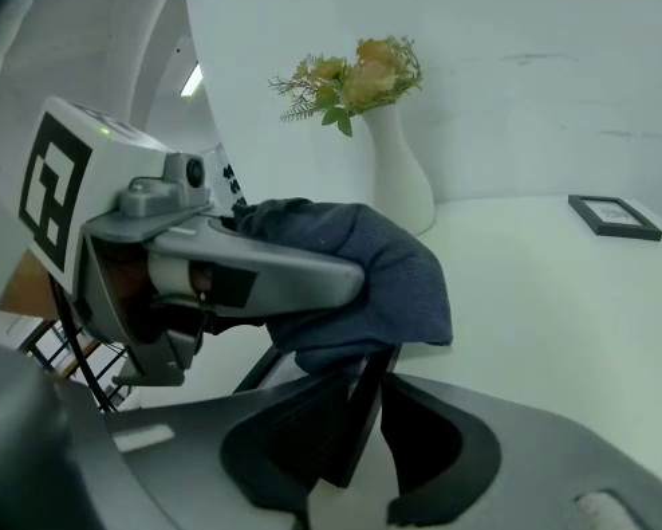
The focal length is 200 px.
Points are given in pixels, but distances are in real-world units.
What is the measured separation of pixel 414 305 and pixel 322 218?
0.240 ft

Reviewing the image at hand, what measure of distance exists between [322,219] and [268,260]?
46 millimetres

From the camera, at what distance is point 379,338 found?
0.10 meters

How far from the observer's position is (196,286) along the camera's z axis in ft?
0.27

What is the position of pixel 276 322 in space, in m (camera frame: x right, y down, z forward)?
(-0.030, 0.030, 0.106)

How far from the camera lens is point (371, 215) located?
11.8cm

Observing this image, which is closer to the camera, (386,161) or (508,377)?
(508,377)

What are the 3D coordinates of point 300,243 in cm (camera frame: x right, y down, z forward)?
(-1.6, -1.2, 11.1)

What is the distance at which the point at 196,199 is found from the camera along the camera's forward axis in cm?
11.5

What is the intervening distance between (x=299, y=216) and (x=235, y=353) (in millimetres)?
180

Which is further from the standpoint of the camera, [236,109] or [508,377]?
[236,109]

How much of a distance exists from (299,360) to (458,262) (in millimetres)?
200

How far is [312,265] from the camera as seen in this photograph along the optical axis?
3.64 inches

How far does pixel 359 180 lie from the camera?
0.52 metres

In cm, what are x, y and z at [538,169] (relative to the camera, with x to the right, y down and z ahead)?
(39.2, -19.8, 25.4)

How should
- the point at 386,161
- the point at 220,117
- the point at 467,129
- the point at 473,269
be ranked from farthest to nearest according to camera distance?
the point at 220,117 > the point at 467,129 > the point at 386,161 > the point at 473,269

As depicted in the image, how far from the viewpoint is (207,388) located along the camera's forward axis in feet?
0.58

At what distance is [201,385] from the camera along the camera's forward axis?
184 mm

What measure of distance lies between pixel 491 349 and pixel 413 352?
5.6 centimetres

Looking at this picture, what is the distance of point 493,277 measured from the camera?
0.16m

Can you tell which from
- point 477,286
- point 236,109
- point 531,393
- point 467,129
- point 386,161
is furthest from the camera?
point 236,109

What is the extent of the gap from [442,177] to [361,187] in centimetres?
21.3

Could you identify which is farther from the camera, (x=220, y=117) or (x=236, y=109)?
(x=220, y=117)
